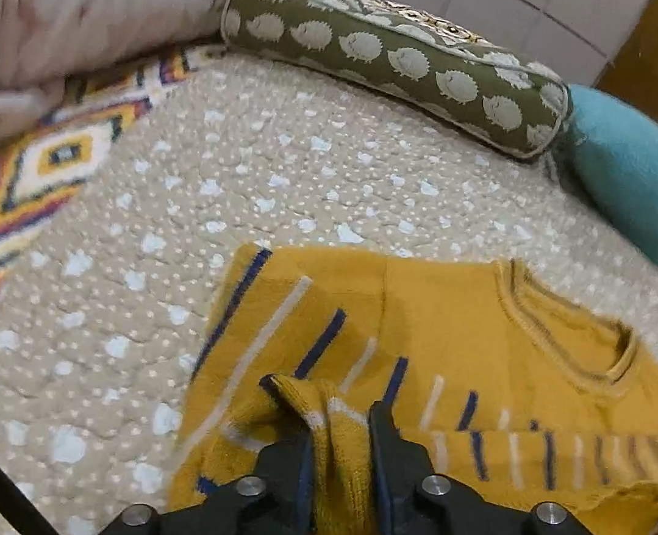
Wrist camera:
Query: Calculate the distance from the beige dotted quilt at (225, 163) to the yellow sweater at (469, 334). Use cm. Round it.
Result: 19 cm
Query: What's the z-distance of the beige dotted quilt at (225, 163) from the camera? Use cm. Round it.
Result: 25 cm
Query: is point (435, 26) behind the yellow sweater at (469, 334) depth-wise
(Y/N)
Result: Y
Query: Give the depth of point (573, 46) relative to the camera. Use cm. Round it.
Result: 134 cm
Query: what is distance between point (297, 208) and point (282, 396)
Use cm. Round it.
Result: 15 cm
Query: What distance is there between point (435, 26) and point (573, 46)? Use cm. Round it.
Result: 113 cm
